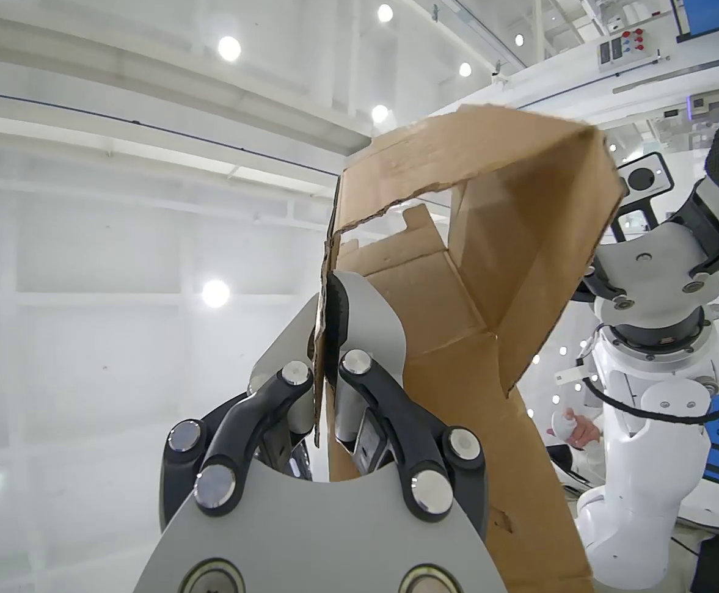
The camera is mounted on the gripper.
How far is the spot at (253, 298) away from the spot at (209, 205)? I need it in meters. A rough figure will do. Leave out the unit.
1.61

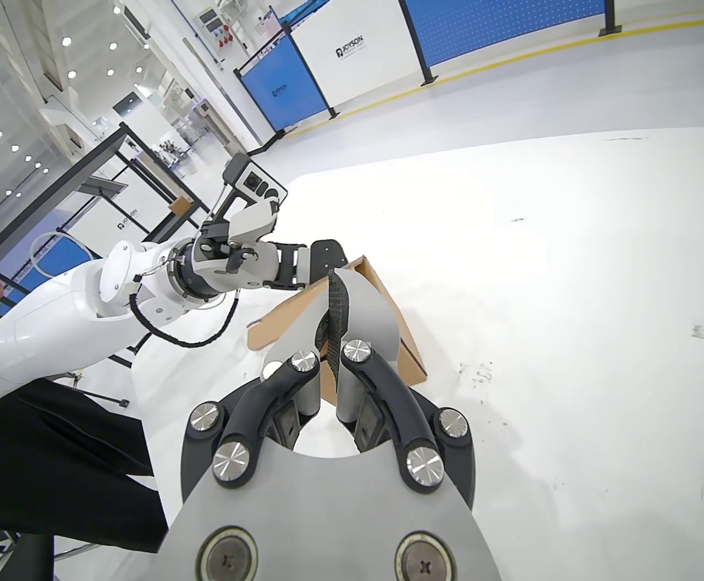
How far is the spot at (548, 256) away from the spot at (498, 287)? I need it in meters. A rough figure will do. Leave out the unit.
0.05

